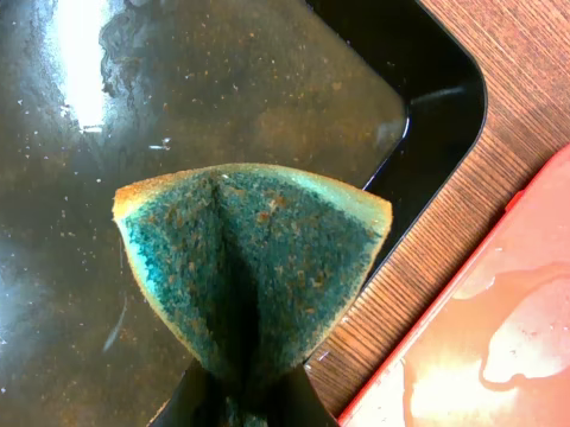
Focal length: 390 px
Looking at this photo, what's the depth of the spot at pixel column 437, row 153?
Options: 16.7 centimeters | 66.6 centimeters | 133.2 centimeters | 33.3 centimeters
Answer: 16.7 centimeters
Looking at this photo, what's the depth of the spot at pixel column 487, row 262?
Options: 30.5 centimeters | 21.4 centimeters
Answer: 21.4 centimeters
Looking at this photo, what's the depth of the spot at pixel column 87, row 94?
Options: 15.2 centimeters | 25.0 centimeters
Answer: 15.2 centimeters
Looking at this photo, what's the depth of the spot at pixel column 112, row 320?
Options: 51.4 centimeters | 24.1 centimeters | 16.5 centimeters | 35.2 centimeters
Answer: 16.5 centimeters
Looking at this photo, what's the depth of the spot at pixel column 232, row 154?
Options: 35.0 centimeters | 17.0 centimeters
Answer: 17.0 centimeters
Looking at this photo, what's the depth of the spot at pixel column 393, row 93?
Options: 18.7 centimeters | 3.6 centimeters | 6.2 centimeters | 10.7 centimeters
Answer: 18.7 centimeters
